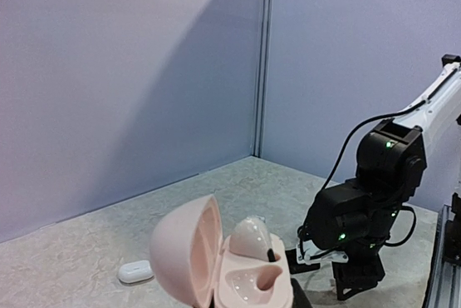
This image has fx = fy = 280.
The earbud located at [250, 240] has a width of 1.2 cm.
From the viewpoint of this photo, the earbud located at [250, 240] is 8.3 cm away.
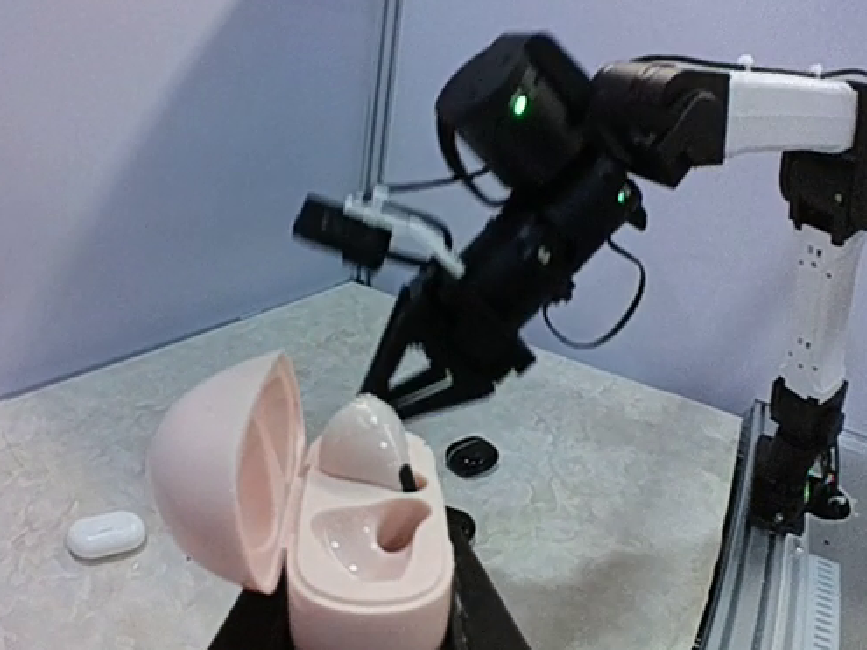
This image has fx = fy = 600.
The white stemmed earbud located at [363, 444] has a width of 1.2 cm.
From the viewpoint of this photo, the pale pink charging case located at [247, 501] is 6.8 cm away.
